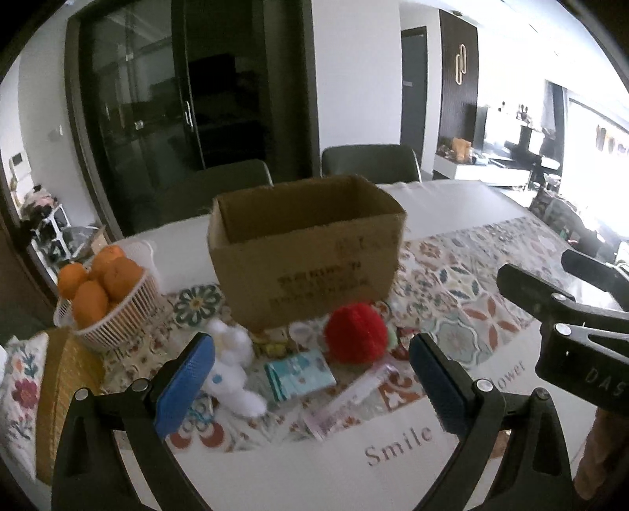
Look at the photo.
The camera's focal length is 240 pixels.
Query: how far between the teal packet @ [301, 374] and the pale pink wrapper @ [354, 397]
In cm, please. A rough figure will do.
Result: about 7 cm
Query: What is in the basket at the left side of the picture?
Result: The basket holds several oranges or similar orange fruit.
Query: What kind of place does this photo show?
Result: A room in a home
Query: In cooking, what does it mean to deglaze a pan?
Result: Adding liquid to loosen browned bits
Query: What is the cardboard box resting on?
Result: The cardboard box is on a table covered with a patterned cloth.
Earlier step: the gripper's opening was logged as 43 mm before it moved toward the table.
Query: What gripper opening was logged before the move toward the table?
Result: The logged gripper opening was 43 mm.
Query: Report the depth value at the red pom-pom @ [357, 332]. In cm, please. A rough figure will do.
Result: about 25 cm
